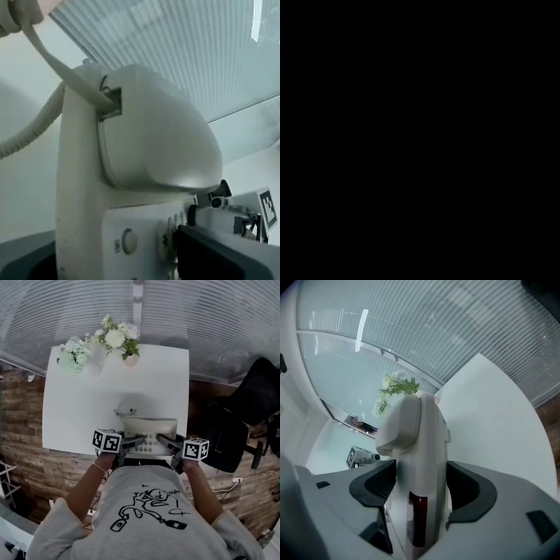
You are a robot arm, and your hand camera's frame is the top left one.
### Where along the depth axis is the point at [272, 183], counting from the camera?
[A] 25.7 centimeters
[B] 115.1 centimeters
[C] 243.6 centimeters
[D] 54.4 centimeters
[C] 243.6 centimeters

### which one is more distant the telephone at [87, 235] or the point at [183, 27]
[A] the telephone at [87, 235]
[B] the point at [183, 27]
[B] the point at [183, 27]

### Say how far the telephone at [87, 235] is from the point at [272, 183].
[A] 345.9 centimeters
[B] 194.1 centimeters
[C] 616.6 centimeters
[A] 345.9 centimeters

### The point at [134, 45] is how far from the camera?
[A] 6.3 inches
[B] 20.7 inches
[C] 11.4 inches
[B] 20.7 inches

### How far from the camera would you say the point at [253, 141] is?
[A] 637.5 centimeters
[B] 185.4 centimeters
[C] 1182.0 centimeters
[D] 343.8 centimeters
[B] 185.4 centimeters

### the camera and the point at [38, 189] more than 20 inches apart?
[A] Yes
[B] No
[B] No

